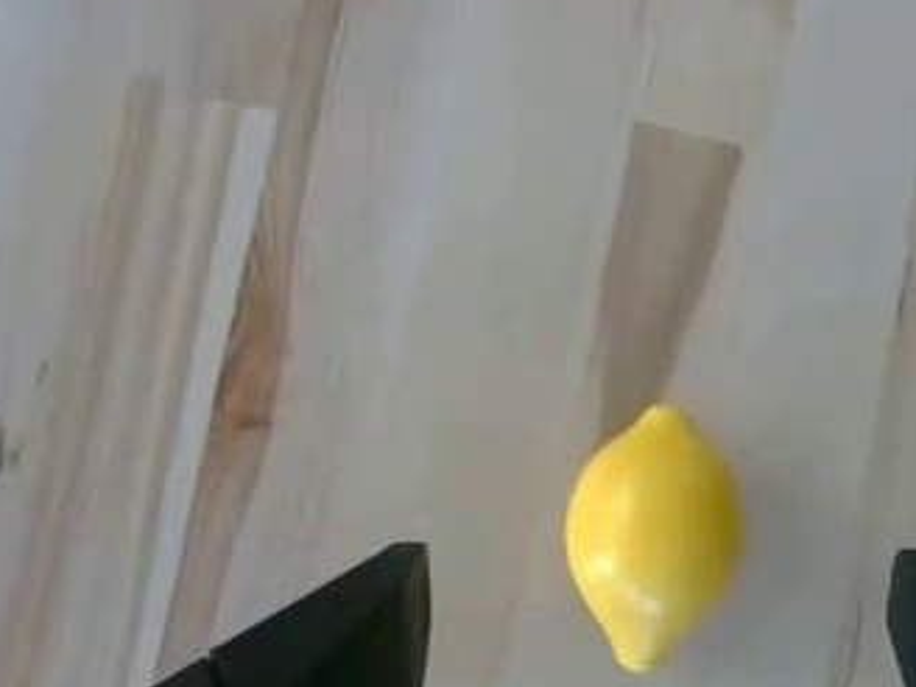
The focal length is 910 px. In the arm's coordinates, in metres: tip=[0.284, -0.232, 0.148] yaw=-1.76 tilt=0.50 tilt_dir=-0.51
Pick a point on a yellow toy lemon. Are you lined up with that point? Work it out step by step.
Yellow toy lemon: at (657, 526)
Going straight down, the gripper lands at: (528, 574)
Offset right in the picture ~ 0.025 m
Offset up in the picture ~ 0.012 m
Picture right, in the arm's axes = (cos(yaw), sin(yaw)) = (cos(-1.76), sin(-1.76)) = (-0.188, -0.982)
Picture up, in the arm's axes = (-sin(yaw), cos(yaw)) = (0.982, -0.188)
Move = offset right * picture right + offset up * picture up = 0.025 * (-0.188, -0.982) + 0.012 * (0.982, -0.188) = (0.007, -0.027) m
Target = tip + move = (0.284, -0.232) + (0.007, -0.027) = (0.291, -0.259) m
Distance to move = sqrt(0.007**2 + (-0.027)**2) = 0.028 m
Lined up (within 0.02 m)? 0.028 >= 0.02, so no
